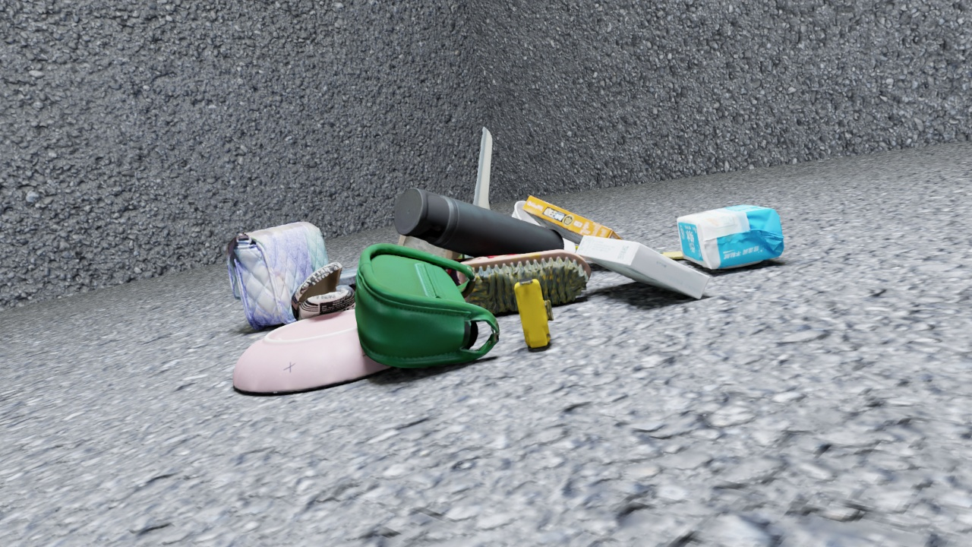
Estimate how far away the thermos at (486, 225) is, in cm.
91.5
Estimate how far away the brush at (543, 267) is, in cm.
78.0
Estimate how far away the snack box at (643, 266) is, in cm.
73.8
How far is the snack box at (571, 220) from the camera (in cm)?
97.2
